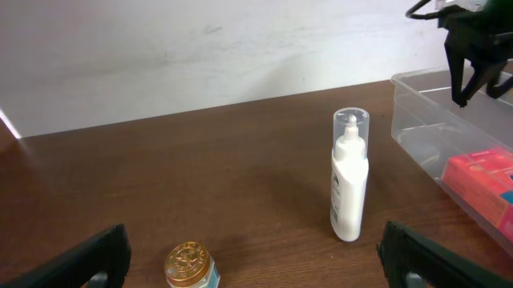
> Say the move that gets the fingers lined up with the jar located at 189,265. I need it in inches. Use a full sentence.
Getting the TCP in line with the jar located at 189,265 takes 2.2 inches to the left and 4.6 inches down.
> Current distance from fingertips to the red-orange box located at 478,172? I need it in inches. Use a full sentence.
Measured from the fingertips, the red-orange box located at 478,172 is 11.0 inches away.
> Euclidean distance, fingertips → the container located at 442,131? I need it in inches. Use a full sentence.
The container located at 442,131 is located 11.9 inches from the end effector's fingertips.
> Should the end effector go left or right so it's aligned with the bottle located at 349,162? Use a full sentence.
Relative to the end effector, the bottle located at 349,162 falls on the right.
